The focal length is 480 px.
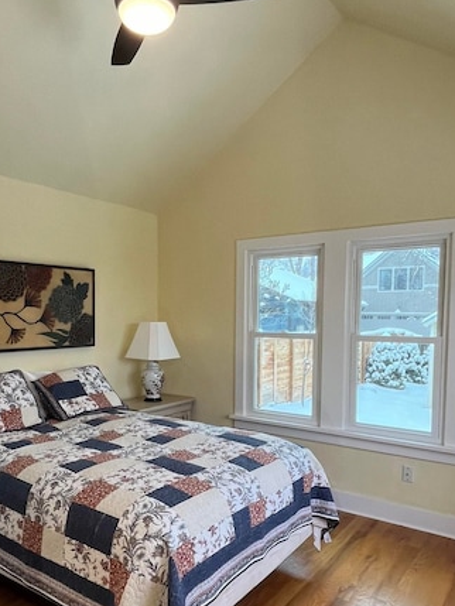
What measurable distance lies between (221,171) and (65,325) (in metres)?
1.80

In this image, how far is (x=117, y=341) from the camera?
4147mm

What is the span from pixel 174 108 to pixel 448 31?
66.4 inches

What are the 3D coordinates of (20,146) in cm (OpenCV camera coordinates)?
(-134, -98, 313)

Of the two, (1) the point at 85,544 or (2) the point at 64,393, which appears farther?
(2) the point at 64,393

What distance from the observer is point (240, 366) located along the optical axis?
403 centimetres

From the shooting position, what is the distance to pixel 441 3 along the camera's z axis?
2.53m

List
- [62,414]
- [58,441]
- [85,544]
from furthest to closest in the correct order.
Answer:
[62,414], [58,441], [85,544]

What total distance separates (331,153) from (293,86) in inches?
23.9

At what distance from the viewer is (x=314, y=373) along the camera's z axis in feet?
12.2

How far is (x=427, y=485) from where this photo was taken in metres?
3.22

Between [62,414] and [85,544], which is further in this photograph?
[62,414]

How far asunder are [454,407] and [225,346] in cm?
179

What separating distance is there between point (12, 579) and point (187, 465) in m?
0.97

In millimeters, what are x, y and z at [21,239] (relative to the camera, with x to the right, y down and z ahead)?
(-1475, -430, 3392)

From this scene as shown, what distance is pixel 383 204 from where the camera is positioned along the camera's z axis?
11.3 ft

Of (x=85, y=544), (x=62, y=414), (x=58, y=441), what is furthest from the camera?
(x=62, y=414)

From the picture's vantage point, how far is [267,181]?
393 cm

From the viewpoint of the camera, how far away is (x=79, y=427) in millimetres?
2905

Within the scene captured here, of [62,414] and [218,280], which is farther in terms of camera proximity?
[218,280]

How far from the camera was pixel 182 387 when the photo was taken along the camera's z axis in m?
4.39

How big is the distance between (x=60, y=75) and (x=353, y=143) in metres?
1.97

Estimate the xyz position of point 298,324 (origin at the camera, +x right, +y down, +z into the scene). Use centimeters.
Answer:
(53, 19, 382)
